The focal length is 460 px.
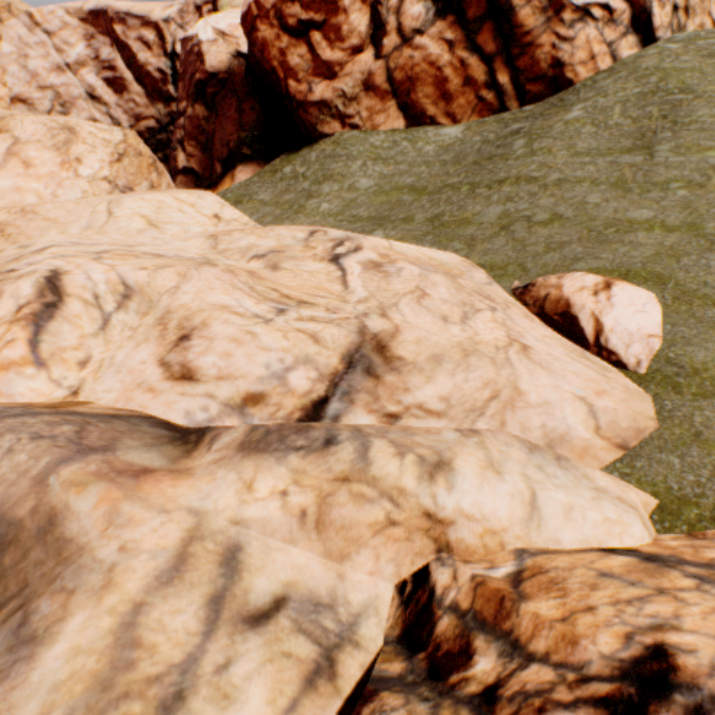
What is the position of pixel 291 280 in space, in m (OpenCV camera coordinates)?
(-1.46, -1.80, 10.49)

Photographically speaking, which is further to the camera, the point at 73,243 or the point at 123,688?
the point at 73,243

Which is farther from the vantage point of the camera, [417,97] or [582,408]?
[417,97]

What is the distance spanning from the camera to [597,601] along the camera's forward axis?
381cm

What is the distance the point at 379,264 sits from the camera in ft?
36.7

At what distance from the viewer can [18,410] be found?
630 centimetres

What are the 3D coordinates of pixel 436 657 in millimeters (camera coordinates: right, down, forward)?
(679, 2495, 4085)

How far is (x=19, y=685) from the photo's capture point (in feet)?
12.1

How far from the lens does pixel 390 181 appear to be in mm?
24178

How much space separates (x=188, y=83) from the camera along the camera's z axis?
37134 millimetres

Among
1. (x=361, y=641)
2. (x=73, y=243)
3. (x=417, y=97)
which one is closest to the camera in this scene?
(x=361, y=641)

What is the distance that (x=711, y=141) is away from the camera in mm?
15868

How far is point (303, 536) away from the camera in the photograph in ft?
17.9

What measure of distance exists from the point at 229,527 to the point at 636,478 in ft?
19.2

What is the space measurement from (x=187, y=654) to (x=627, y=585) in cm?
367

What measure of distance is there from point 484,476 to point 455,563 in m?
1.02

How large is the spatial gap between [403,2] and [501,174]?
52.7 ft

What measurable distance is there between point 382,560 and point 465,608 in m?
1.22

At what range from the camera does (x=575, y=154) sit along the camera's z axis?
1856cm

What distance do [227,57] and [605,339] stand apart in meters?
38.5

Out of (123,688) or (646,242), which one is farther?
(646,242)

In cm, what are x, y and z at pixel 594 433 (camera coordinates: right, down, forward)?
(392, 122, 756)

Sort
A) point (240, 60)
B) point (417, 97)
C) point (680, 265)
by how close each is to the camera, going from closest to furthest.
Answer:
point (680, 265) < point (417, 97) < point (240, 60)
